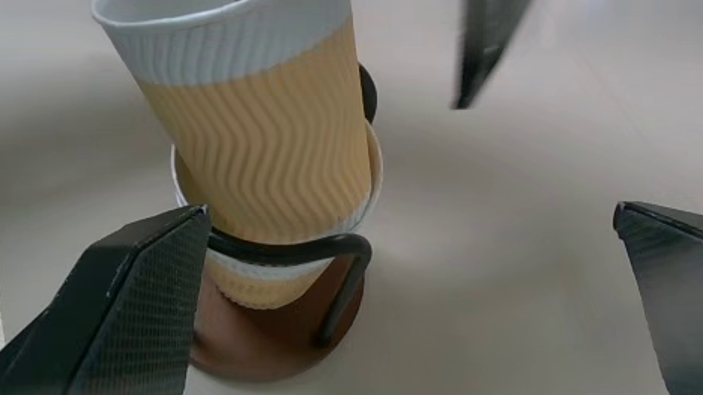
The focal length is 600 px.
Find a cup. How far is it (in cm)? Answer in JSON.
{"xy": [250, 78], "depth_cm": 15.2}
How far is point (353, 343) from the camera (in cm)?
28.8
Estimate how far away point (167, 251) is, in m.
0.083
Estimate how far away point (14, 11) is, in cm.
35.2
